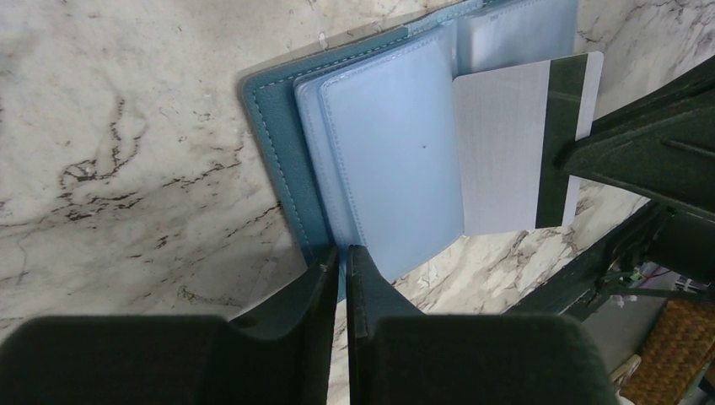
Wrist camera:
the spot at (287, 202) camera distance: 12.9 cm
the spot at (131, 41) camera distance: 8.8 cm
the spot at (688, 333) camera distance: 65.6 cm
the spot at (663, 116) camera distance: 13.7 cm
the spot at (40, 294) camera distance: 10.0 cm
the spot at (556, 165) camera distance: 16.0 cm
